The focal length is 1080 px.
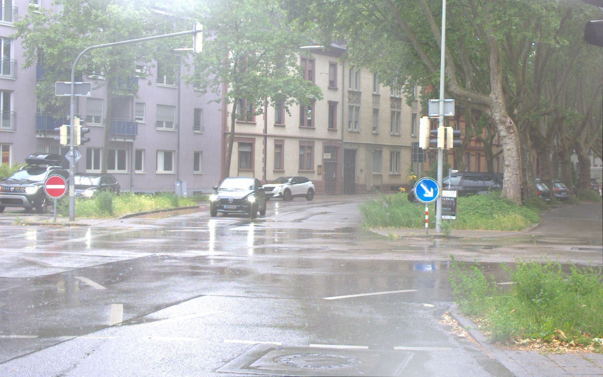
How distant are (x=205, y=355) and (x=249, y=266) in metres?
7.24

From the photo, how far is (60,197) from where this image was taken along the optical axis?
98.1ft

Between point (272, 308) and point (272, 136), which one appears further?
point (272, 136)

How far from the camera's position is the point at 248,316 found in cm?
1087

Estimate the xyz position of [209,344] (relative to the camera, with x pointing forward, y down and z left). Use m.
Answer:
(9.20, 1.36, 0.77)

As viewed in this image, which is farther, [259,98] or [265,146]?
[265,146]

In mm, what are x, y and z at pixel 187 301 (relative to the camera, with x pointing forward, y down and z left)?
(11955, 1286, 1244)

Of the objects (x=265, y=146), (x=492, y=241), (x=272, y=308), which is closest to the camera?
(x=272, y=308)

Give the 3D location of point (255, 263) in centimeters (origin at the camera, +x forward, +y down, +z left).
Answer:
(1673, 121, 69)

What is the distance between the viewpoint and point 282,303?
1181 cm

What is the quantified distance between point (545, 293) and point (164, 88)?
2258 inches

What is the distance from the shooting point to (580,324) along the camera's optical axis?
31.9ft

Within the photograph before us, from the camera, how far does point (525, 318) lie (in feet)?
32.4

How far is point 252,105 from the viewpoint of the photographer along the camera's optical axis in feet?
247

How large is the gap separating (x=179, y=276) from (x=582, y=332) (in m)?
6.32

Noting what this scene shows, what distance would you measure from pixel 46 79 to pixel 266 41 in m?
13.1

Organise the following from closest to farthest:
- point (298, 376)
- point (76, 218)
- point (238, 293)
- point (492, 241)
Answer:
point (298, 376) < point (238, 293) < point (492, 241) < point (76, 218)

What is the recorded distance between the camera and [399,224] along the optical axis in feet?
107

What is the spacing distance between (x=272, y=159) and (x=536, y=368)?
68.8 m

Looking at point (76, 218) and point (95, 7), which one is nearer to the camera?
point (76, 218)

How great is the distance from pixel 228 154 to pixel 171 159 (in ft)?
19.7

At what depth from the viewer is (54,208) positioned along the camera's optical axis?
29937 millimetres

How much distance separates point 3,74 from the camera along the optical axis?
55676 mm
